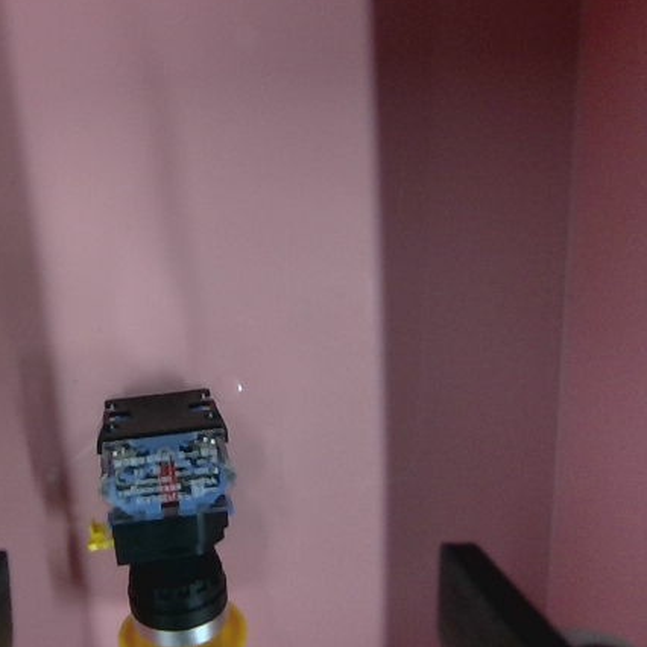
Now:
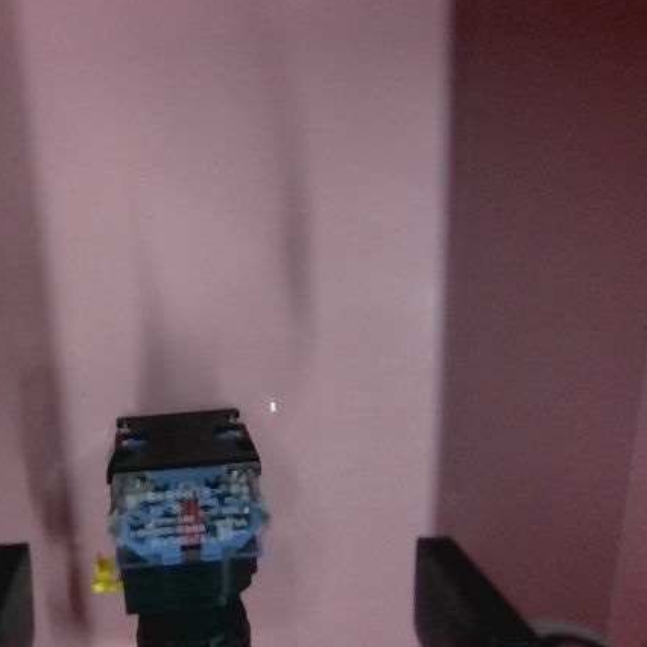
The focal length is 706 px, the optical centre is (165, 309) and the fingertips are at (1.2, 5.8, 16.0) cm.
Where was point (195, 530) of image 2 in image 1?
[173, 489]
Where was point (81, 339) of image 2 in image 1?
[72, 333]
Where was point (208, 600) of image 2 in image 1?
[187, 550]
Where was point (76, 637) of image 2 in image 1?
[76, 598]
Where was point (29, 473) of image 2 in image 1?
[30, 451]
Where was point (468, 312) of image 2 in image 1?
[403, 299]
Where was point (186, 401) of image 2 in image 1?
[164, 384]
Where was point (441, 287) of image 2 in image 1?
[378, 277]
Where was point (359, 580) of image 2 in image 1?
[322, 540]
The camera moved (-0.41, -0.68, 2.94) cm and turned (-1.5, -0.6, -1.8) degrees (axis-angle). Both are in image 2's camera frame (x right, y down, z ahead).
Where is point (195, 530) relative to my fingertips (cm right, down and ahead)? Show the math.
In image 1: (173, 489)
Lens distortion: small
Without the rotation = (173, 489) rotated by (1.5, 0.6, 1.8) degrees = (175, 470)
Disparity in y = 470 - 530 = -60 px
Pixels from centre = 470 - 309 = 161 px
Depth = (focal length * move down - pixels from centre * move ahead) / disparity = (706 * (-0.68) - 161 * 2.94) / (-60) = (-480.08 - 473.34) / (-60) = -953.42 / (-60) = 15.9 cm
Right of the camera = (x - centre x) * depth / focal length = (195 - 165) * 15.9 / 706 = 0.7 cm
Down from the camera = (y - centre y) * depth / focal length = (530 - 309) * 15.9 / 706 = 5.0 cm
From the fingertips = (right, down, depth) - fingertips = (0.7, 5.0, 15.9) - (1.2, 5.8, 16.0) = (-0.5, -0.8, -0.1) cm
If I closed now, would that point be between the fingertips? yes
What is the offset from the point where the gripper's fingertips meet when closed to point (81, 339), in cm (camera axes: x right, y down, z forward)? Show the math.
In image 1: (72, 333)
Lens distortion: small
Without the rotation = (72, 333) rotated by (1.5, 0.6, 1.8) degrees = (79, 312)
Disparity in y = 312 - 339 = -27 px
Pixels from centre = 312 - 309 = 3 px
Depth = (focal length * move down - pixels from centre * move ahead) / disparity = (706 * (-0.68) - 3 * 2.94) / (-27) = (-480.08 - 8.82) / (-27) = -488.9 / (-27) = 18.1 cm
Right of the camera = (x - centre x) * depth / focal length = (81 - 165) * 18.1 / 706 = -2.2 cm
Down from the camera = (y - centre y) * depth / focal length = (339 - 309) * 18.1 / 706 = 0.8 cm
From the fingertips = (right, down, depth) - fingertips = (-2.2, 0.8, 18.1) - (1.2, 5.8, 16.0) = (-3.4, -5.0, 2.1) cm
If I closed now, would that point be between the fingertips? no
